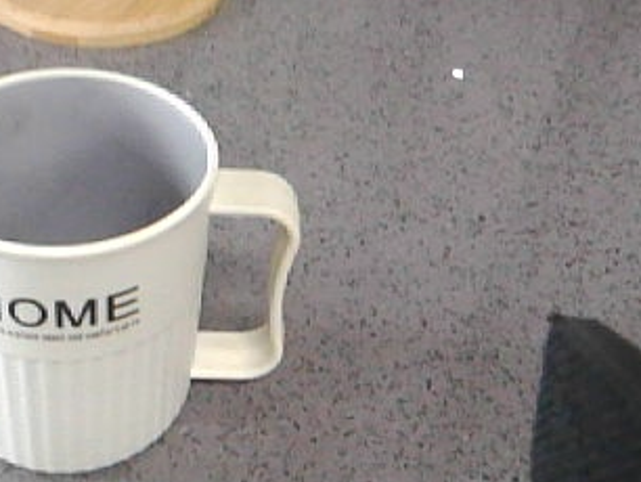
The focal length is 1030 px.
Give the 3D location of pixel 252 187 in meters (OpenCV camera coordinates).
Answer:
(-0.019, -0.015, 0.294)

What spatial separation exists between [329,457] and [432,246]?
4.34 inches

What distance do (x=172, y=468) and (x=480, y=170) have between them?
0.651 feet

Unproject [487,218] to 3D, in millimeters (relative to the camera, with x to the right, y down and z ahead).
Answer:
(68, -9, 429)

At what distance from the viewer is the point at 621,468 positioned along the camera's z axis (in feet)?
0.31

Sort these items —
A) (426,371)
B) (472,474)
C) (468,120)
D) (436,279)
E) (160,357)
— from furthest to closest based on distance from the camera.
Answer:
(468,120)
(436,279)
(426,371)
(472,474)
(160,357)

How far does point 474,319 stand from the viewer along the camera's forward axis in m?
0.39

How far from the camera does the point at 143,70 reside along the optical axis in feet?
1.57

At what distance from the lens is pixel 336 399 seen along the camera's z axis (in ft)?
1.16

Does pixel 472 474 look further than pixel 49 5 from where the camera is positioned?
No

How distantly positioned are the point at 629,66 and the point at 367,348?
24.5 cm

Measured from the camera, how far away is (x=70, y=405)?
11.49 inches

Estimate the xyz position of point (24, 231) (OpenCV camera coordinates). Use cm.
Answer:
(-9.7, -0.3, 33.4)

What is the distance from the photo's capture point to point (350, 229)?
16.33 inches

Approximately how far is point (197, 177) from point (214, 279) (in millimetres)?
95

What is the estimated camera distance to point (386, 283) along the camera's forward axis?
395mm

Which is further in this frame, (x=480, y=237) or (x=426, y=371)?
(x=480, y=237)

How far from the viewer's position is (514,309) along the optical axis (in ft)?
1.29

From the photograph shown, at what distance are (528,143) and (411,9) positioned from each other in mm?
119

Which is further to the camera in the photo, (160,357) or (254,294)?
(254,294)

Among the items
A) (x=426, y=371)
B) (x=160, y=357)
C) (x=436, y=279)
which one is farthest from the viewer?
(x=436, y=279)

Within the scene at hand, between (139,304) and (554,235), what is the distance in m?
0.21

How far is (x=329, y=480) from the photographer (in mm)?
329
